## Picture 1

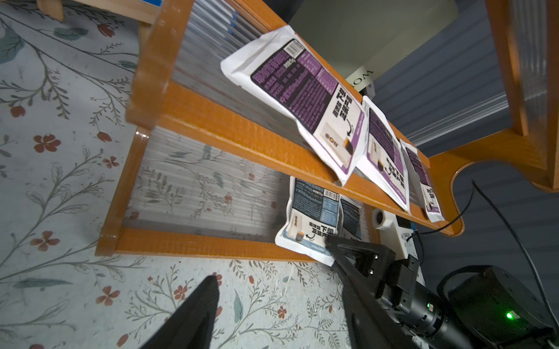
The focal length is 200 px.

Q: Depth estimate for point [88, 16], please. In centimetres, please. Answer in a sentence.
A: It's 22.8 centimetres away.
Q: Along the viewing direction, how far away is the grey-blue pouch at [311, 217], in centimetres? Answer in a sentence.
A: The camera is 29.7 centimetres from the grey-blue pouch at [311, 217].
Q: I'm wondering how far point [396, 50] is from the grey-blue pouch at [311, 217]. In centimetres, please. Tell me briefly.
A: 22.7 centimetres or so.
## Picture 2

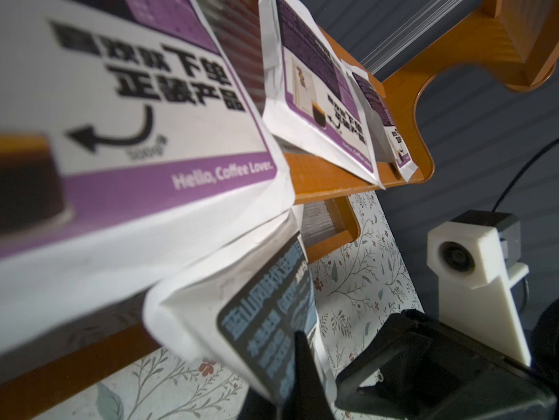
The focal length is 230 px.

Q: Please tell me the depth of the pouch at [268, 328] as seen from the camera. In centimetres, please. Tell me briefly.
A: Looks like 6.8 centimetres.
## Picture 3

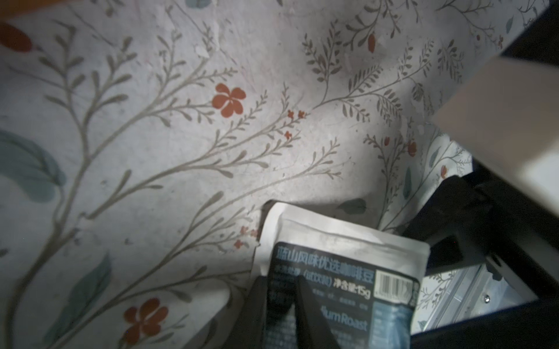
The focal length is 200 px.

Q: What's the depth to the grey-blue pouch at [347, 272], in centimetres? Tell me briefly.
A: Maybe 9.3 centimetres.
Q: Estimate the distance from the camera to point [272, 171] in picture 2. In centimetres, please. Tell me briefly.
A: 7.4 centimetres or so.
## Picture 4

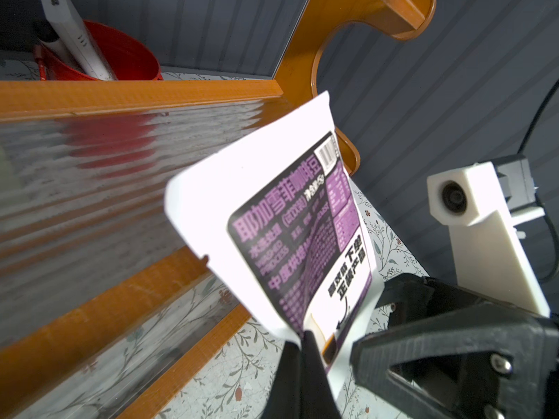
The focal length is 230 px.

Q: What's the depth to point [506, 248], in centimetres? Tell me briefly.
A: Roughly 11.5 centimetres from the viewpoint.
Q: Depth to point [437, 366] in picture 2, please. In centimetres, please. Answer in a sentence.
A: I'd estimate 15.2 centimetres.
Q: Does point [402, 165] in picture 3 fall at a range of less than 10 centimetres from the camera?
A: No.
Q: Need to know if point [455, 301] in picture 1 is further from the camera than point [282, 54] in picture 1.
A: Yes.
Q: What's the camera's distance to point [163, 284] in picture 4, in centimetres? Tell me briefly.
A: Approximately 12.1 centimetres.
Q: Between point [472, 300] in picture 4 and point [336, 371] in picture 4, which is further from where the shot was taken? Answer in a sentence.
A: Point [472, 300] in picture 4, it's more distant.
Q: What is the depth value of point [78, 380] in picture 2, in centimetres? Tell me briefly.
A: Roughly 13.2 centimetres.
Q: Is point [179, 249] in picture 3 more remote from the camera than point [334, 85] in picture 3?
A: No.
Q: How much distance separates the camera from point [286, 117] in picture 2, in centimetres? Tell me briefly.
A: Roughly 10.4 centimetres from the viewpoint.
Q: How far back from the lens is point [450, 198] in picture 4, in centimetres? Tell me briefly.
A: 13.4 centimetres or so.
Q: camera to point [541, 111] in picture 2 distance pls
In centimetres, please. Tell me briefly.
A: About 46.9 centimetres.
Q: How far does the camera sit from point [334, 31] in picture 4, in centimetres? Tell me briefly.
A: Roughly 23.1 centimetres.
